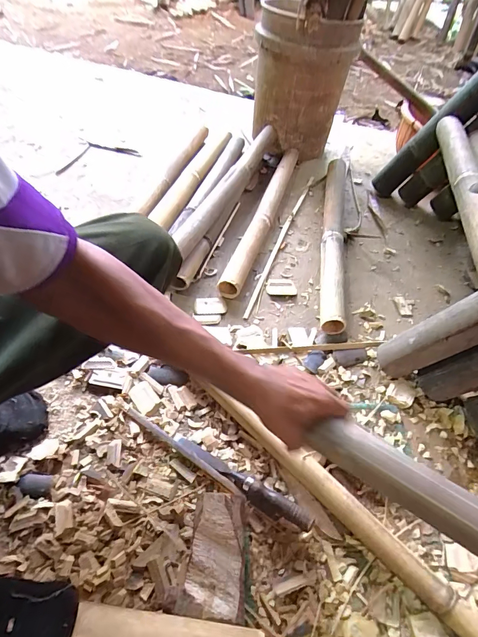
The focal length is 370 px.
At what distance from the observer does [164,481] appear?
21.82 inches

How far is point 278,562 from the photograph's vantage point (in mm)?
507

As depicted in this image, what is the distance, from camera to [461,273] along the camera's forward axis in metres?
0.893

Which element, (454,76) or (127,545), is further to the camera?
(454,76)

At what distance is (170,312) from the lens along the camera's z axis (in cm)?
39.2

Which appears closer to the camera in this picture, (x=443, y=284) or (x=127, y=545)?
(x=127, y=545)

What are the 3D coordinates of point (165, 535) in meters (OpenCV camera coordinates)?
(-0.103, 0.302, 0.509)

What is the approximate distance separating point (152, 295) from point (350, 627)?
48.3 cm

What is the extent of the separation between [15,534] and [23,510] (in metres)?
0.029

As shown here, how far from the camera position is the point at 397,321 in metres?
0.784

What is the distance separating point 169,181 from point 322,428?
77.0 cm

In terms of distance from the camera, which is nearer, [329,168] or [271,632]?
[271,632]

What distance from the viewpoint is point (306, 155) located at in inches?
46.40

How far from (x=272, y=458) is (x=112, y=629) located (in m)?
0.290

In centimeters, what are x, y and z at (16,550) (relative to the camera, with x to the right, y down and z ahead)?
(-30.0, 31.2, 49.2)

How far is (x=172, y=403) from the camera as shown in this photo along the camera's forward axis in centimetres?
63.1

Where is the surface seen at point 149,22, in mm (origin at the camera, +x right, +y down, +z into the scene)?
(-543, -1801, 2227)

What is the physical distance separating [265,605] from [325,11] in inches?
47.12

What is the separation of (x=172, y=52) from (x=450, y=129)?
1.792 m

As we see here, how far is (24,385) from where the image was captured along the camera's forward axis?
431mm

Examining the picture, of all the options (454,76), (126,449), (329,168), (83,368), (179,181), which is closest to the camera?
(126,449)

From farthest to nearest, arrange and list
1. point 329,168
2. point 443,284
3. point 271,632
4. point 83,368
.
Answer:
point 329,168 > point 443,284 > point 83,368 > point 271,632

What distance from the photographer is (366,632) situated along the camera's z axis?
1.510ft
